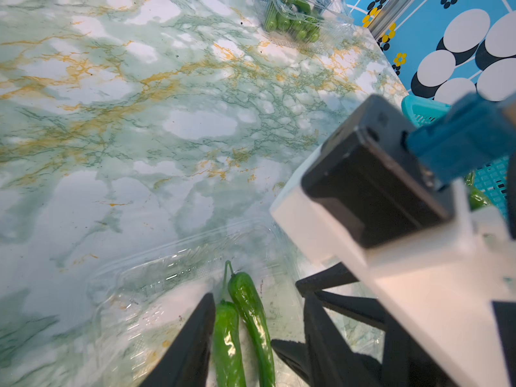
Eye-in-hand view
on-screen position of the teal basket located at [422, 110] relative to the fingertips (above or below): Above.
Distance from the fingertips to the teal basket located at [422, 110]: 31.8 centimetres.
